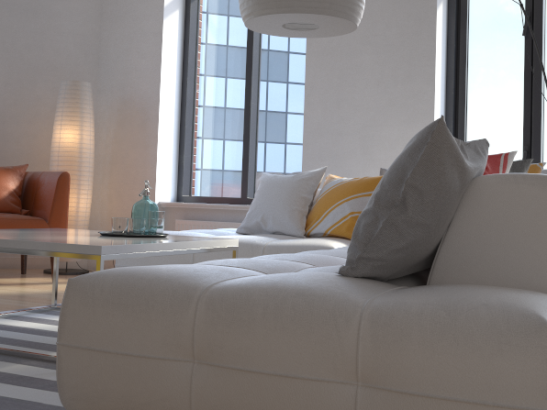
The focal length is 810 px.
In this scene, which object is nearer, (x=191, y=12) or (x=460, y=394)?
(x=460, y=394)

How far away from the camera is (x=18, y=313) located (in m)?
4.10

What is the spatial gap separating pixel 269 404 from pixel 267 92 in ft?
16.8

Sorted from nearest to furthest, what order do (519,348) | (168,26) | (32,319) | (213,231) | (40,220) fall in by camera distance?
1. (519,348)
2. (32,319)
3. (213,231)
4. (40,220)
5. (168,26)

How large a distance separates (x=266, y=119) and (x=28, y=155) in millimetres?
2025

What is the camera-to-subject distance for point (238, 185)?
6.92m

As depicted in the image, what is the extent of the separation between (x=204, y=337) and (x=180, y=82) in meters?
5.27

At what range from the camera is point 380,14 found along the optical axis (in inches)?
234

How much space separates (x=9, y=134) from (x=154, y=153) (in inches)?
48.5

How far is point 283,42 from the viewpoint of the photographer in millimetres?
6769

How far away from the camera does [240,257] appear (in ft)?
14.2

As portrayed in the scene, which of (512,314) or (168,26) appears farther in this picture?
(168,26)

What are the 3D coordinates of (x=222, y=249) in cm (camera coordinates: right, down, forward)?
(-24, 21, 377)

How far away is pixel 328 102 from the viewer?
6.10 m

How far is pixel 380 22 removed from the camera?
5936 millimetres

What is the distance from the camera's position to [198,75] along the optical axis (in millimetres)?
7102

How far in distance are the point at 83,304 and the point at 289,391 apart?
23.6 inches

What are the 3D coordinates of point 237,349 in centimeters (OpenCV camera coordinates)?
(-8, 33, 192)

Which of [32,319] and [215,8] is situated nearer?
[32,319]

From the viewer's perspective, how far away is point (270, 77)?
22.4 ft

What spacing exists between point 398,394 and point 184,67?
559 cm

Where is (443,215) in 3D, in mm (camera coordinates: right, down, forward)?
(446, 25, 2155)

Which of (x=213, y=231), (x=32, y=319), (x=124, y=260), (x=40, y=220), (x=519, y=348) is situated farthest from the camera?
(x=40, y=220)
